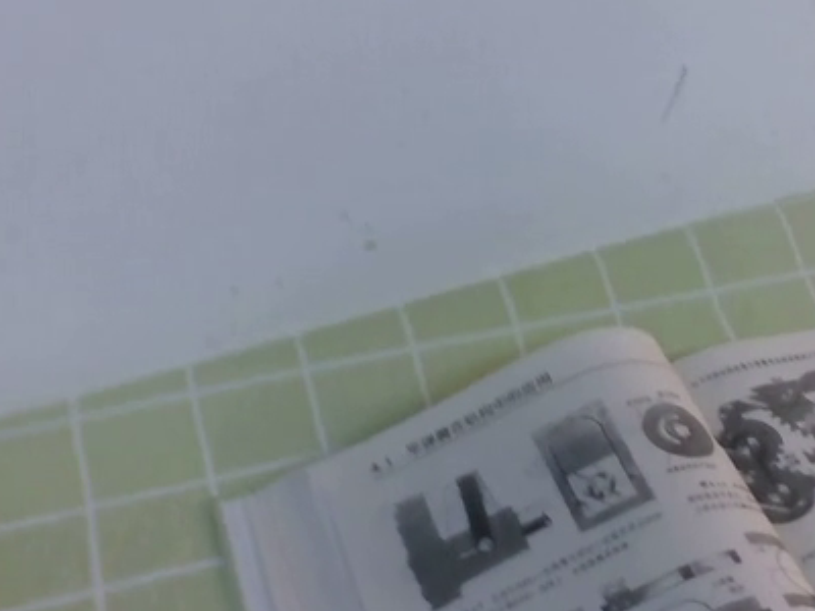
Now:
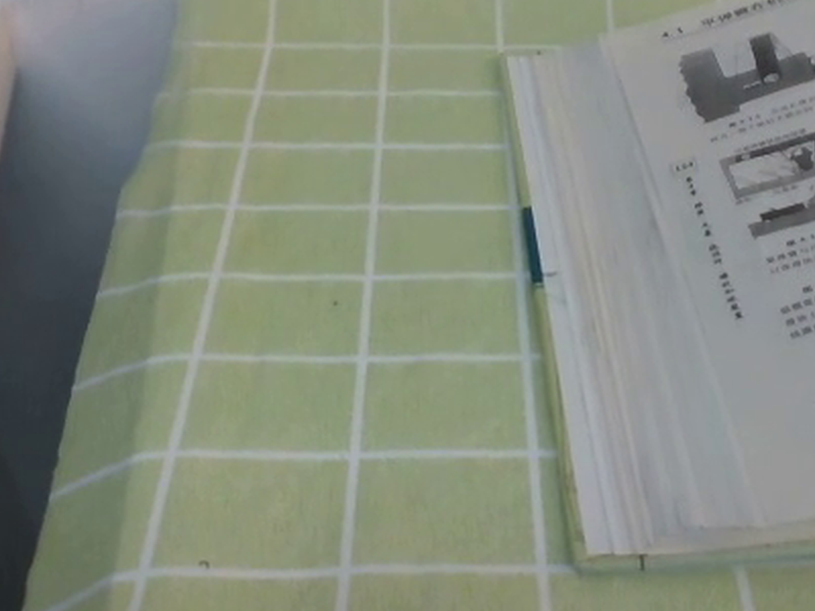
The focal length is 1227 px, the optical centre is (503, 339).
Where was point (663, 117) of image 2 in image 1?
[391, 598]
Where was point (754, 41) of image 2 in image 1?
[462, 484]
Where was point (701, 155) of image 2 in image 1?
out of view
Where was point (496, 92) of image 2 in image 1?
[218, 563]
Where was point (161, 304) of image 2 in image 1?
out of view
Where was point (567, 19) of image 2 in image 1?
[274, 430]
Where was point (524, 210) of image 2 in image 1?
out of view
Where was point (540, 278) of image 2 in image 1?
out of view
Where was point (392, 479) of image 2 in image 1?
out of view
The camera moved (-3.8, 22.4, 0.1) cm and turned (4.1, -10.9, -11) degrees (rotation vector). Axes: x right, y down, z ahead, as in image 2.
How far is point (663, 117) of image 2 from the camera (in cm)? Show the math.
Match in image 1: (391, 598)
Lens distortion: small
Without the rotation = (391, 598) rotated by (-4.1, 10.9, 11) degrees = (567, 686)
Disparity in y = 686 − 117 = 569 px
Pixels from centre = 686 − 339 = 347 px
Depth = (focal length × move down − pixels from centre × move ahead) / disparity = (1227 × 22.4 − 347 × 0.1) / 569 = (27484.8 − 34.7) / 569 = 27450.1 / 569 = 48.2 cm
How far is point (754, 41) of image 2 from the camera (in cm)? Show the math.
Match in image 1: (462, 484)
Lens distortion: small
Without the rotation = (462, 484) rotated by (-4.1, 10.9, 11) degrees = (660, 587)
Disparity in y = 587 − 41 = 546 px
Pixels from centre = 587 − 339 = 248 px
Depth = (focal length × move down − pixels from centre × move ahead) / disparity = (1227 × 22.4 − 248 × 0.1) / 546 = (27484.8 − 24.8) / 546 = 27460 / 546 = 50.3 cm
